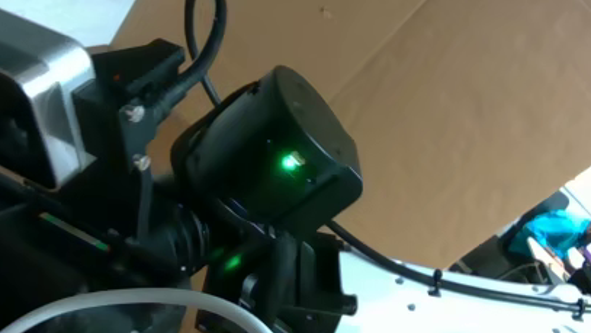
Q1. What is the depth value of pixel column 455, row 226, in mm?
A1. 921

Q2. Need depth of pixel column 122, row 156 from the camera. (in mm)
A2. 144

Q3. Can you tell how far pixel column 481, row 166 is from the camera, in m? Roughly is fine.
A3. 0.87

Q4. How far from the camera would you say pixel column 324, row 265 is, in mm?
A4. 272

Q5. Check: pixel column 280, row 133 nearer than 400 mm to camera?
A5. yes

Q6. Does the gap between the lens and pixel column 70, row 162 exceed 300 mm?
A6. no

